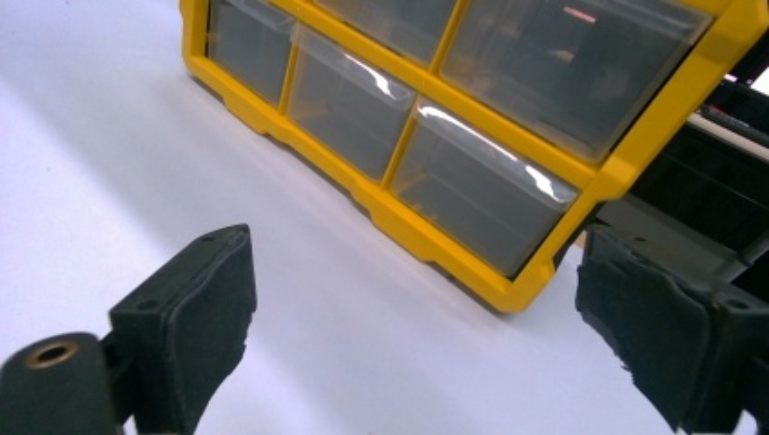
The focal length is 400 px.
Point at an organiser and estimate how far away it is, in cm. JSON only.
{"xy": [486, 194], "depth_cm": 26.0}
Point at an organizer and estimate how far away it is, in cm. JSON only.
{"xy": [459, 122], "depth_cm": 25.1}
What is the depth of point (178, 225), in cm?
24.6
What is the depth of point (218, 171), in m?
0.301
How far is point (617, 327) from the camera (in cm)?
8.4
